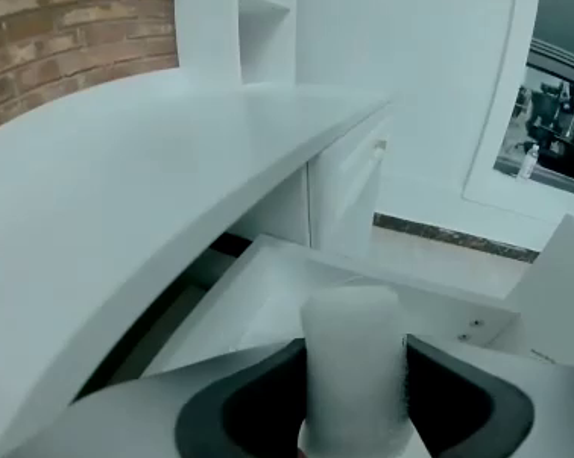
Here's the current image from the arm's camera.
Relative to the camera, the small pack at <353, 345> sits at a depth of 0.07 metres.
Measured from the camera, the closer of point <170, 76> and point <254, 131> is point <254, 131>.
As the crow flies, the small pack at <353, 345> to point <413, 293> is 0.16 metres.
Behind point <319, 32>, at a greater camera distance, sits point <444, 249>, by 0.20 metres.
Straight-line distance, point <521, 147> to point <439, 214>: 0.64 metres.
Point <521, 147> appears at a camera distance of 0.78 metres.
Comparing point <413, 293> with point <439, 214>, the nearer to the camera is point <413, 293>.
